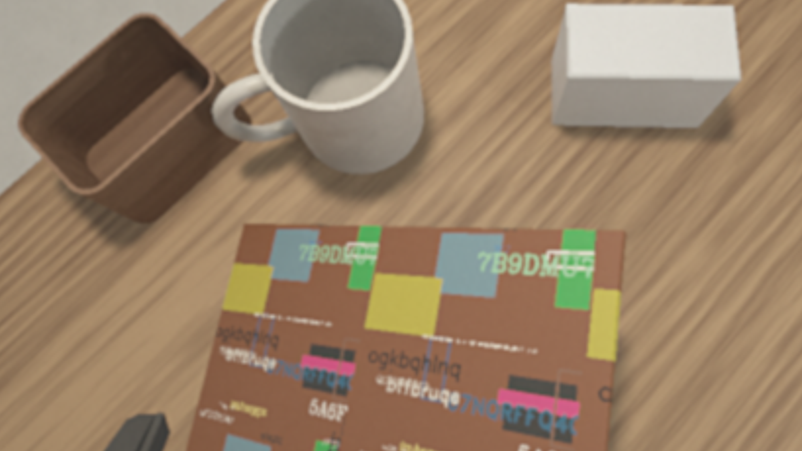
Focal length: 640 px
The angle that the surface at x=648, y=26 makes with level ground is 0°.
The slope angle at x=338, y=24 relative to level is 90°.
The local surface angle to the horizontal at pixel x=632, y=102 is 90°.
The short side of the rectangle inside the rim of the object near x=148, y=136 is 6.5 cm.
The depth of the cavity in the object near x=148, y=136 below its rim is 6.3 cm.
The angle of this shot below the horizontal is 75°.
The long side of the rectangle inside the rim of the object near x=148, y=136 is 9.3 cm.
